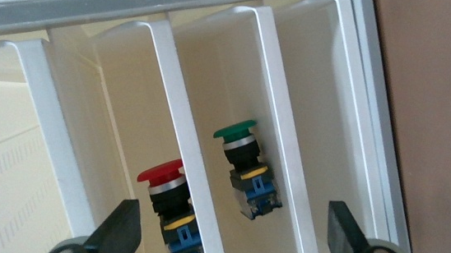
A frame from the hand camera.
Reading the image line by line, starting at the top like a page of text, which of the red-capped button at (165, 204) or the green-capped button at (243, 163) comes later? the red-capped button
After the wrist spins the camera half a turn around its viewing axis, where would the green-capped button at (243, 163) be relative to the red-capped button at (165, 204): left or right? left
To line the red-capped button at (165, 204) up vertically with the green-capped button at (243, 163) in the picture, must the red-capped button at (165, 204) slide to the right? yes
